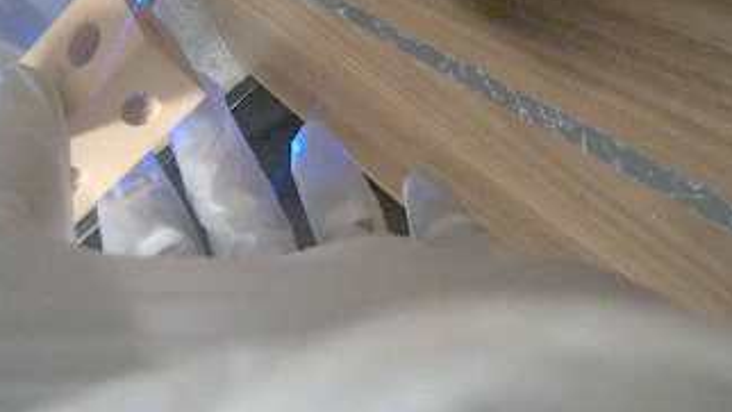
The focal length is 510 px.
How far away does the block seen at column 112, row 78 sit from the point where this was shot? (in cm) Format: JSON

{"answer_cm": 11.1}

How far away does the spot at pixel column 528, row 114 sit from the point where this was shot? (in cm) Format: JSON

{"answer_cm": 28.6}

How far away does the spot at pixel column 714, row 33 sit from the point where this was shot? (in cm) Format: JSON

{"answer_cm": 18.6}

How far away does the spot at pixel column 644, row 237 sit from the point where this was shot? (in cm) Format: JSON

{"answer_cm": 28.3}

